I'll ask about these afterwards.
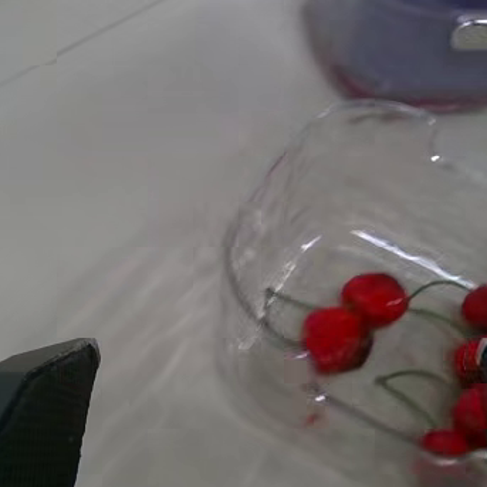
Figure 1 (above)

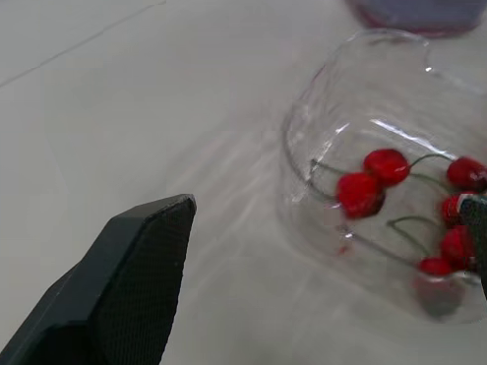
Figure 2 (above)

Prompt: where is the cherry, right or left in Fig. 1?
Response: right

